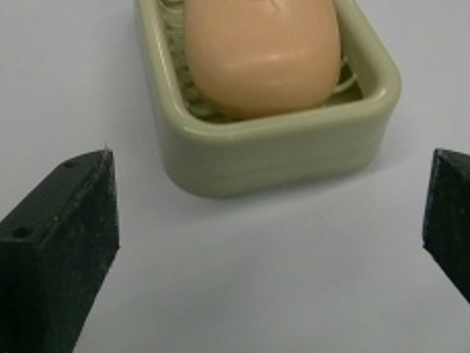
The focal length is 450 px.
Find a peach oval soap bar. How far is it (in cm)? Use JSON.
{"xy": [261, 25], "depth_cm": 14.9}
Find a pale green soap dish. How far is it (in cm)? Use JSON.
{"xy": [228, 157], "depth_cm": 14.5}
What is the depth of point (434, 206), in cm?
9.5
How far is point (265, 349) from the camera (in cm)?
13.3
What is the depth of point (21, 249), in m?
0.066
